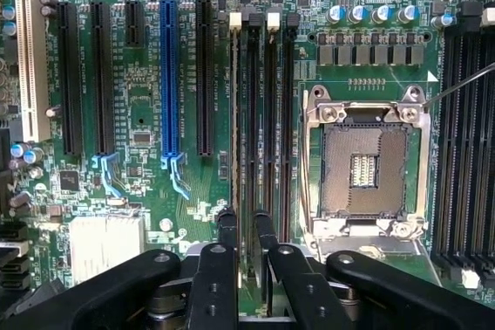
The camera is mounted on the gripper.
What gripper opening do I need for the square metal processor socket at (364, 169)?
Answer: Close to 4.8 centimetres.
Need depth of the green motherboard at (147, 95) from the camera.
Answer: The camera is 20.9 centimetres from the green motherboard at (147, 95).
